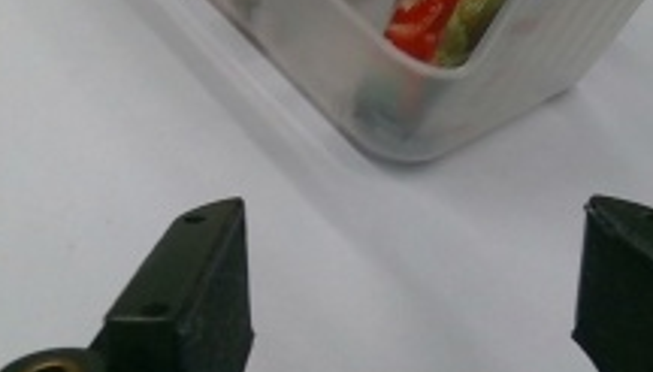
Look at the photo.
please estimate depth for the tub located at (506,16) Answer: 7.1 inches
How far away from the viewer does point (270,282) sit? Answer: 7.7 inches
Depth-wise, which is further back, point (491,198) or point (28,346)? Answer: Point (491,198)
What's the depth of point (506,355) in this frame? Answer: 7.7 inches
Is point (34,340) more distant from the camera than 4 inches? Yes or no? Answer: Yes
Estimate the true distance between point (491,198) and the tub located at (506,16). Answer: 3.0 inches
